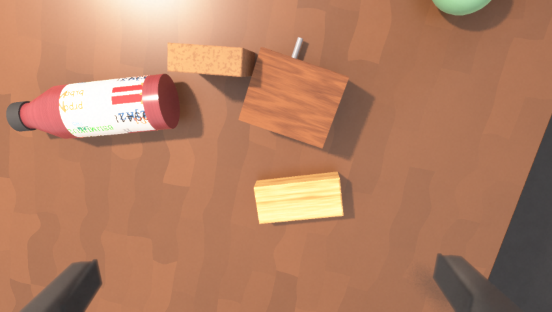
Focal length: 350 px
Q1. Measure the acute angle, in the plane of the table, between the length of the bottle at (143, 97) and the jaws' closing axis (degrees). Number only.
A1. 6

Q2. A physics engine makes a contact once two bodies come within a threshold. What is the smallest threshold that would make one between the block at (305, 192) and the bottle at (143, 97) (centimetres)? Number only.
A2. 9.9

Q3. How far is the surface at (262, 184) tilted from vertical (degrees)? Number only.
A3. 2

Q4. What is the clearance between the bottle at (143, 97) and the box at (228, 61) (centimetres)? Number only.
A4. 2.2

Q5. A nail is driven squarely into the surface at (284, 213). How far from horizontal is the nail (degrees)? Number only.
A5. 90

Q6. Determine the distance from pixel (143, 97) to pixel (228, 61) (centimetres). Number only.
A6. 9.4

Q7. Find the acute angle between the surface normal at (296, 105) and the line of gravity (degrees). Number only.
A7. 0

